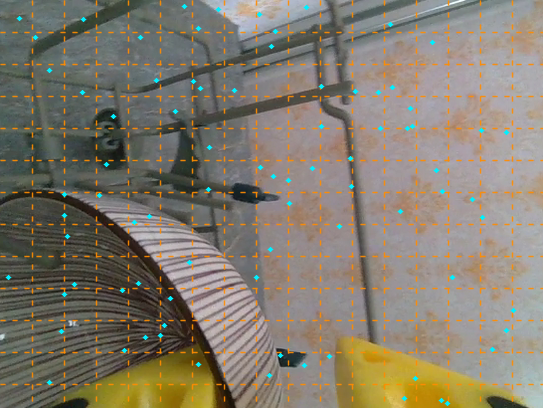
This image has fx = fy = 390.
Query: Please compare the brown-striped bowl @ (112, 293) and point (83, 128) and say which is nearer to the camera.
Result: brown-striped bowl @ (112, 293)
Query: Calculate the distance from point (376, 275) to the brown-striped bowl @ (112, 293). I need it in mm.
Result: 330
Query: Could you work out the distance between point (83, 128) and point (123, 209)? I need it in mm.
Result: 185
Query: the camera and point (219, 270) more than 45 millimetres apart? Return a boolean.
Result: true
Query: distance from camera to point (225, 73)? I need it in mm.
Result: 393
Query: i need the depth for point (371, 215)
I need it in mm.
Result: 420
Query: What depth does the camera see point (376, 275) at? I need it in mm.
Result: 419
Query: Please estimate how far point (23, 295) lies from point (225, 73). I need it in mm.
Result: 303
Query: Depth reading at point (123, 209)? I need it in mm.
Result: 85
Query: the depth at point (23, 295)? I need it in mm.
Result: 143
